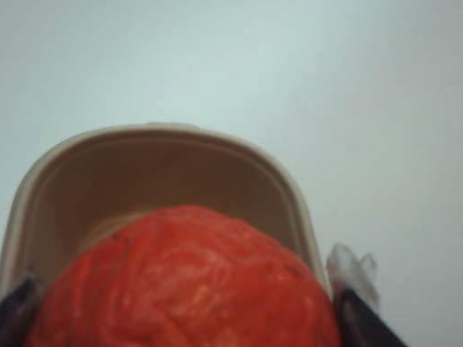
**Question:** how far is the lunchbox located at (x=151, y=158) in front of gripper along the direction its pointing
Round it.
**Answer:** approximately 9 centimetres

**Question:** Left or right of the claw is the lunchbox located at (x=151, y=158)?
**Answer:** left

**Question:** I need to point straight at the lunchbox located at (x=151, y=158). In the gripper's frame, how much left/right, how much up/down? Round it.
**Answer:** left 2 centimetres, down 2 centimetres

